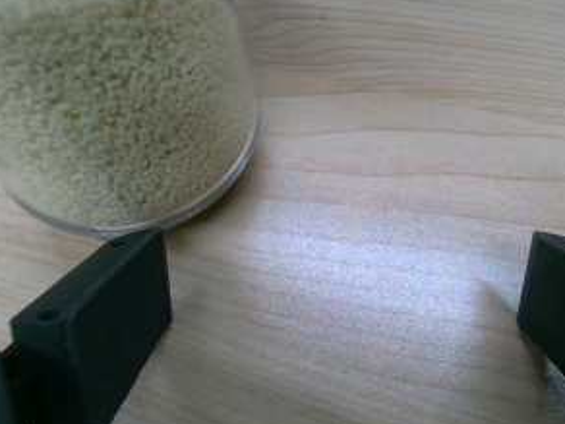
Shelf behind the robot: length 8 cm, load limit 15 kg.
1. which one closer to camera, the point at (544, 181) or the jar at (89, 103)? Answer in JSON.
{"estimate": "jar at (89, 103)"}
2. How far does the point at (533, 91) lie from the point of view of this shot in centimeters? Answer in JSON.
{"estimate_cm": 9.9}
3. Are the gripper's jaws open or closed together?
The jaws are open, with a wide gap between them.
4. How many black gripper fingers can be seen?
Two fingers.
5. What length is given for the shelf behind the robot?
The shelf's length is given as 8 cm.
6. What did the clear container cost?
Can't tell from the photo.
